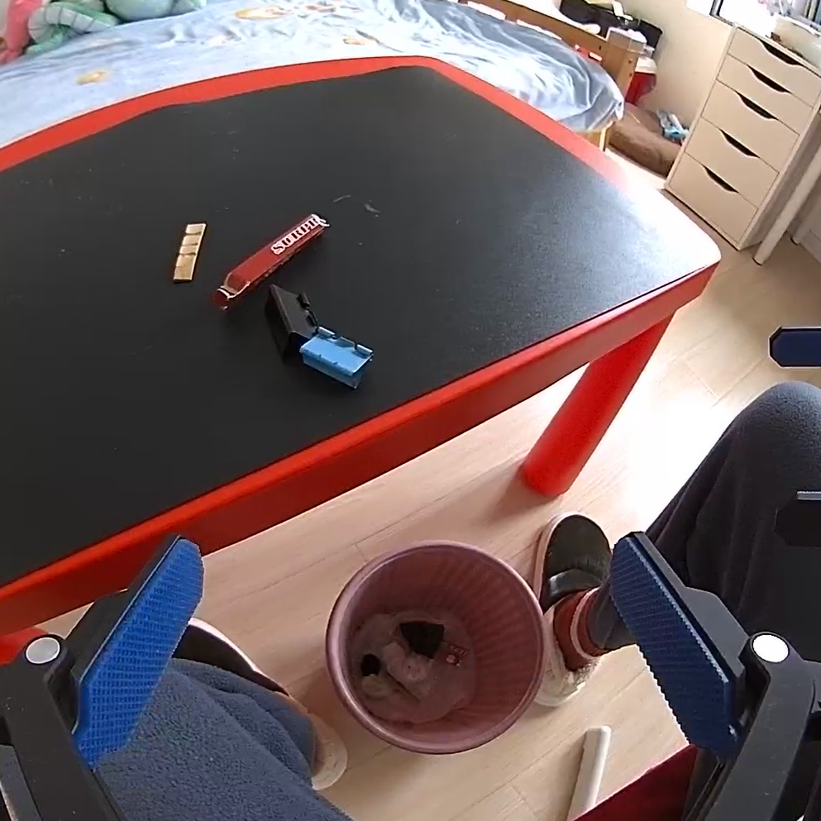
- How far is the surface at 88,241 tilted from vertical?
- approximately 90 degrees
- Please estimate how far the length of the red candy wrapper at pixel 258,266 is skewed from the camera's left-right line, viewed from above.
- approximately 57 degrees
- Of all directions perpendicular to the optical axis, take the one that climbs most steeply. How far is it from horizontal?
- approximately 35 degrees
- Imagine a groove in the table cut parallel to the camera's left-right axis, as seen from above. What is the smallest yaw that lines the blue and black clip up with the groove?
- approximately 48 degrees
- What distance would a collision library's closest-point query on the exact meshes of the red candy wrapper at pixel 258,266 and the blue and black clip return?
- approximately 1.4cm
